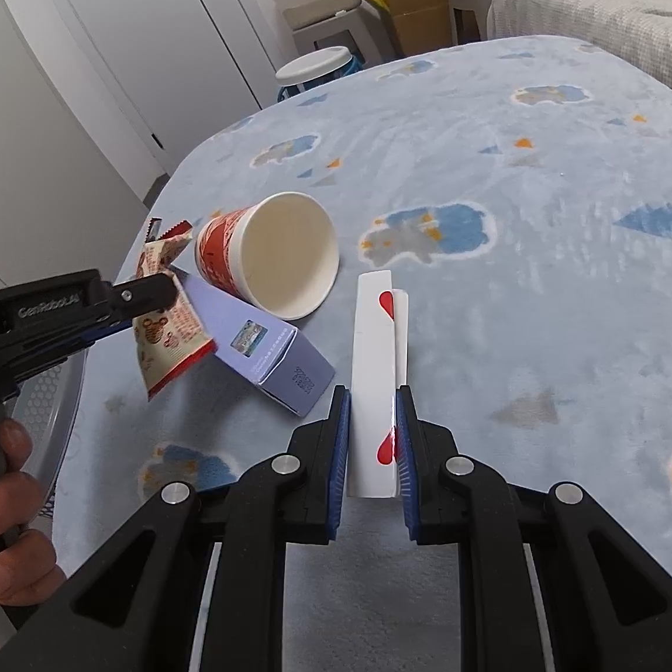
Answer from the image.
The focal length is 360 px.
Operator: In a depth image where larger numbers mean farther from the camera, which would have the larger value, the white playing card at 372,470 or the paper cup?
Robot: the paper cup
Operator: Should the photographer's focus distance for the paper cup be set nearer or farther compared with that for the white playing card at 372,470?
Robot: farther
